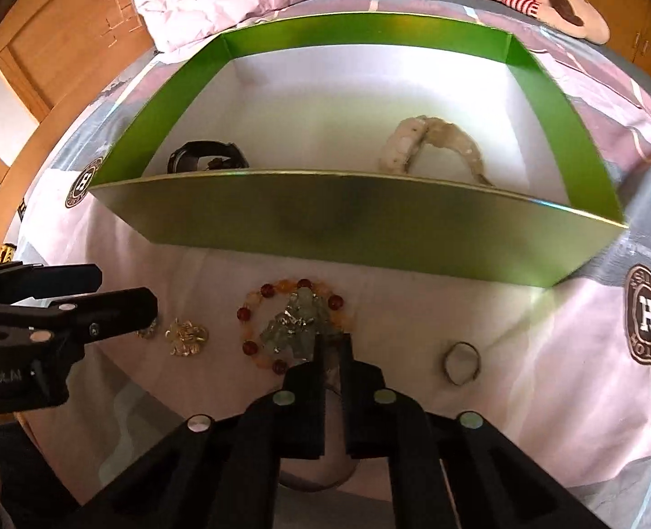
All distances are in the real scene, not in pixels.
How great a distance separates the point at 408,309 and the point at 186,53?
1.979 feet

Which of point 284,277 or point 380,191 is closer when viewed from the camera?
point 380,191

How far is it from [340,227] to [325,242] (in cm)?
1.8

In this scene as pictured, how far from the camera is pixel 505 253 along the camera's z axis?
0.104m

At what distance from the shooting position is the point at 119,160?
0.458 feet

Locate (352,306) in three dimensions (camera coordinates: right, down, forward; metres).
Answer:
(0.014, 0.021, 0.141)

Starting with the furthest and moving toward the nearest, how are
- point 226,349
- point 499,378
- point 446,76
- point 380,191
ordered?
point 446,76 → point 226,349 → point 499,378 → point 380,191

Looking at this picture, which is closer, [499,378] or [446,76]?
[499,378]

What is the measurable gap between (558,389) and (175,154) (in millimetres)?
289

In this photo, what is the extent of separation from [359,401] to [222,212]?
9.8 cm

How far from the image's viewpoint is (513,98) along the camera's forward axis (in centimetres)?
16.5

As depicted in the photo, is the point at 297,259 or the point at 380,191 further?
the point at 297,259

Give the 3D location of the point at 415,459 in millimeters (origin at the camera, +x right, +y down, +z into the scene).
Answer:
(21, 45, 51)

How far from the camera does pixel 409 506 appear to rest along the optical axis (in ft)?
0.125

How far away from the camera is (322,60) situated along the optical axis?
0.709 feet

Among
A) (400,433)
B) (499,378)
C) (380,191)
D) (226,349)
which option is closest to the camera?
(400,433)

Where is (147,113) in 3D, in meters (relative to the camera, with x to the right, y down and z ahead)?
(-0.130, -0.111, 0.151)

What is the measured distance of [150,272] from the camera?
0.172 meters

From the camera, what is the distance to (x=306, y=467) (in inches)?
4.35

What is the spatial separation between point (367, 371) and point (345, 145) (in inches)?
6.17

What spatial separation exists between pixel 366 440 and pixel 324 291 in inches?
3.51

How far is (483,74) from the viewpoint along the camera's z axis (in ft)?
0.600

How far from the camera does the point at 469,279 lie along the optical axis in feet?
0.446
